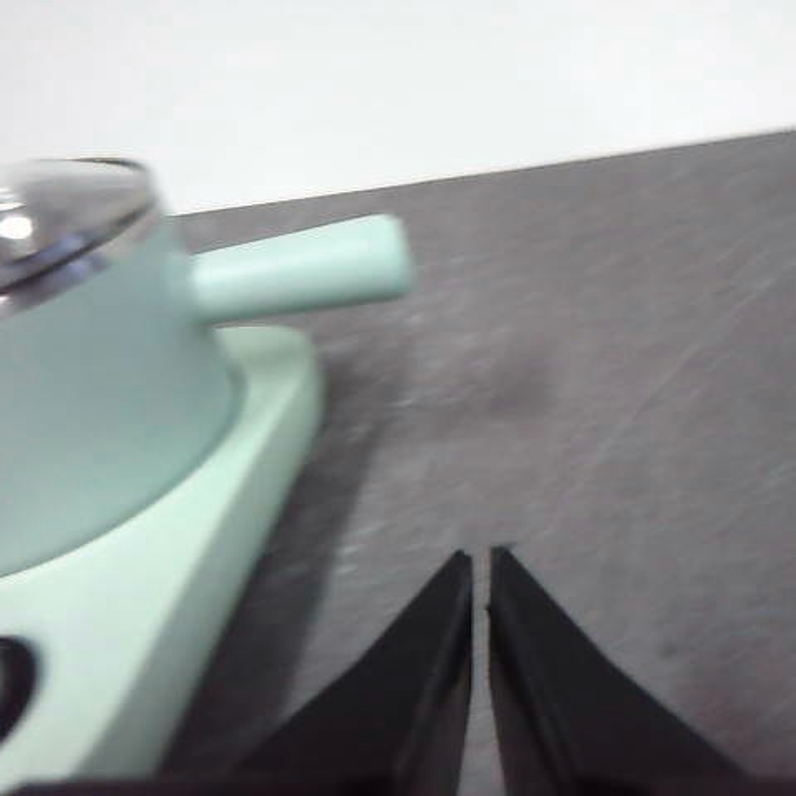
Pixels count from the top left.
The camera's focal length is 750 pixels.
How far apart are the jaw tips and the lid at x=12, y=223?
23.7 cm away.

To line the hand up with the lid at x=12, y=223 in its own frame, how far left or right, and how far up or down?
Go 16.5 cm to the left and 3.3 cm up.

